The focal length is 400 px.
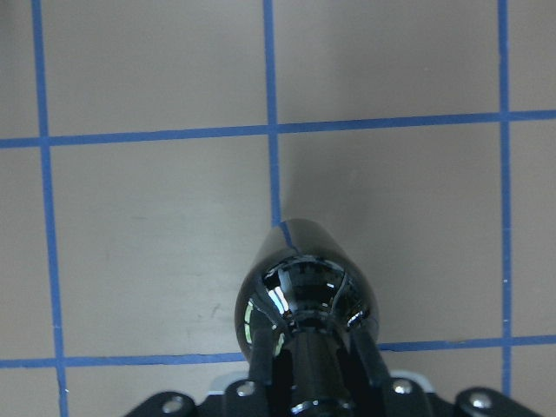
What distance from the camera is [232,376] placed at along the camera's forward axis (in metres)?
0.436

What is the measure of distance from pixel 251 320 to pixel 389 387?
0.083 meters

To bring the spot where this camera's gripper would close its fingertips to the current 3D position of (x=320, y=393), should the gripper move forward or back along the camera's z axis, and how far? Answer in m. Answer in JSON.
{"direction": "back", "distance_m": 0.046}

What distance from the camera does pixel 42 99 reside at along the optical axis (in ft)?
1.380

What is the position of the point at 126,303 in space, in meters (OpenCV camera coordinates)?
(-0.167, 0.103, 0.433)

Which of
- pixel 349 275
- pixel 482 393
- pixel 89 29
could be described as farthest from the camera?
pixel 89 29

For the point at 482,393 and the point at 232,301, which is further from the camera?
the point at 232,301

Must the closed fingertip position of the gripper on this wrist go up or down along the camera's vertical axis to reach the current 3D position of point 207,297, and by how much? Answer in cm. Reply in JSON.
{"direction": "down", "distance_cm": 3.8}

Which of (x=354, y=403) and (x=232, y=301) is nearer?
(x=354, y=403)

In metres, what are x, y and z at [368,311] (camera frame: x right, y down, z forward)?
(0.041, 0.049, 0.191)

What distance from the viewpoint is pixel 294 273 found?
18.7 centimetres

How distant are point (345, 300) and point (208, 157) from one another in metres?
0.279

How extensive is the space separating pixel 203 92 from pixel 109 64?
0.334ft

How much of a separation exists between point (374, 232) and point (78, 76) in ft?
1.153

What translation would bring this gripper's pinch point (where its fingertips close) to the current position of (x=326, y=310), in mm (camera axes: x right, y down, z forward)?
(7, -14, 12)

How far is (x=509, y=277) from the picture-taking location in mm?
428

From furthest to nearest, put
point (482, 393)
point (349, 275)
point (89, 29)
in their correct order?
point (89, 29)
point (349, 275)
point (482, 393)

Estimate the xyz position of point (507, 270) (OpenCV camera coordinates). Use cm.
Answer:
(24.1, 6.7, 42.8)

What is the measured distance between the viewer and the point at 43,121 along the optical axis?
0.422 m

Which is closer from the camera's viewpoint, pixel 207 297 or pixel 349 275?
pixel 349 275

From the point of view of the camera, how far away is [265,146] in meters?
0.422

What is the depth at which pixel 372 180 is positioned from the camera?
423 mm

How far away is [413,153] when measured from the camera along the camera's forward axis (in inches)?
16.58

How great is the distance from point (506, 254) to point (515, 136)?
0.124 metres

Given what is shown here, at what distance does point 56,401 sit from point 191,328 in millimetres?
171

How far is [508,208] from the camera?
1.391 feet

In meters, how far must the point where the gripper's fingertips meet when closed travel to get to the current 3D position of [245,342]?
0.041
